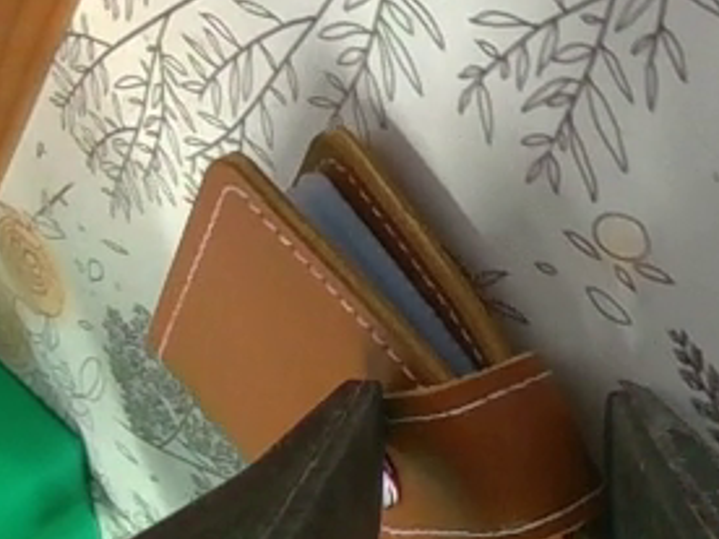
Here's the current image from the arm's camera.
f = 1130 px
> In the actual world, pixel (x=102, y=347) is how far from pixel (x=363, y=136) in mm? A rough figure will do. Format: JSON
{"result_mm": 124}
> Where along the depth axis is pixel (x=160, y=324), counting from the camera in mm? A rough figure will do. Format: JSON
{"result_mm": 188}
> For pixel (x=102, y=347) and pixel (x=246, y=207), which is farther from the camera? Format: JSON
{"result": "pixel (x=102, y=347)"}
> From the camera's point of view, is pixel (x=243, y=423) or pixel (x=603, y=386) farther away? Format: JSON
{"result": "pixel (x=243, y=423)"}
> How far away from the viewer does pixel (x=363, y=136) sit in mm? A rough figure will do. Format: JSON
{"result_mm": 164}
